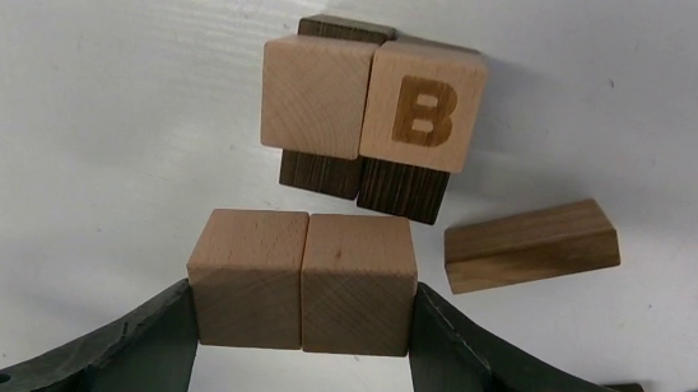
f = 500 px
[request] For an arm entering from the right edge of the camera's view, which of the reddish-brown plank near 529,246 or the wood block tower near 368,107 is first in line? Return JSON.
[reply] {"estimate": "the reddish-brown plank"}
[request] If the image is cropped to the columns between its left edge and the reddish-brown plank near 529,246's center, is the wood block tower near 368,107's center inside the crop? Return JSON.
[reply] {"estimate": "yes"}
